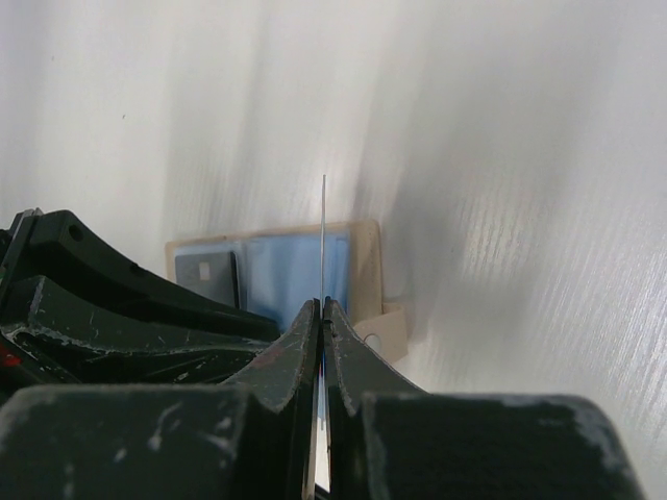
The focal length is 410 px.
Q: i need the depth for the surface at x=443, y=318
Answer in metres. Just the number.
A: 0.185
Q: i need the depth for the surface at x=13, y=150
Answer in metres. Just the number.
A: 0.412
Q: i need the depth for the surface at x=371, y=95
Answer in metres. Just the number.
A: 0.201
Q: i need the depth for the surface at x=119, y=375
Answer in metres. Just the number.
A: 0.175
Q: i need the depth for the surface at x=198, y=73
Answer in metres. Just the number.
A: 0.264
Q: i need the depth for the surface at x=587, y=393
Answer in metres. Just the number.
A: 0.157
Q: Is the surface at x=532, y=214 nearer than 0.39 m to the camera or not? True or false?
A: True.
